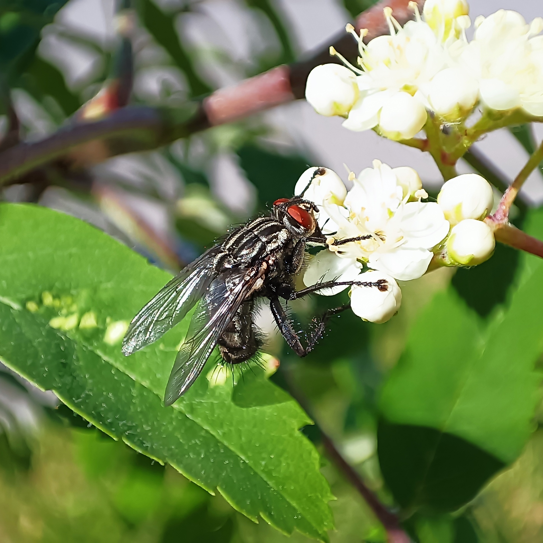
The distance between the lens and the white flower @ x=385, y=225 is 5.0 cm.
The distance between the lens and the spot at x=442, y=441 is 5.5 cm.
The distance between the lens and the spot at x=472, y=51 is 4.7 cm.
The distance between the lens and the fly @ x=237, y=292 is 5.3 cm.
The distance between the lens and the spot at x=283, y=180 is 6.8 cm.
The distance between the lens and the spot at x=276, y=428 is 4.6 cm.
